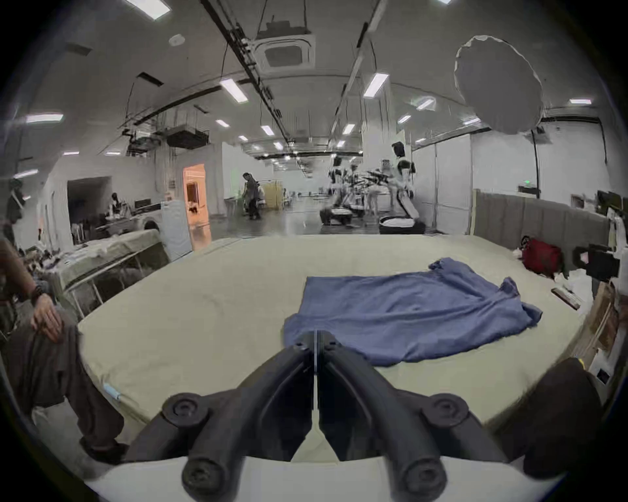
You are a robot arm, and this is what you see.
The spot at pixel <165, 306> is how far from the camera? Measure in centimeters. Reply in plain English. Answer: Depth: 42 cm.
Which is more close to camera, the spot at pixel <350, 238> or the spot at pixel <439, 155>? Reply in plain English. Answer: Should be the spot at pixel <350, 238>.
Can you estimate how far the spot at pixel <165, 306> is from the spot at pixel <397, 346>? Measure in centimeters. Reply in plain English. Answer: 60 cm
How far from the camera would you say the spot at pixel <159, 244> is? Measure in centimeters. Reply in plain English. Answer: Approximately 145 cm.
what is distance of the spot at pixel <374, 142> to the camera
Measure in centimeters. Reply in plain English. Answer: It's roughly 528 cm from the lens.
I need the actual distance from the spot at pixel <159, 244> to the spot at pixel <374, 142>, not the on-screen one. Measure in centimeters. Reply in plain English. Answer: My estimate is 631 cm.
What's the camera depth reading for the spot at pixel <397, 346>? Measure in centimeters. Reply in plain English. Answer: I'd say 28 cm.
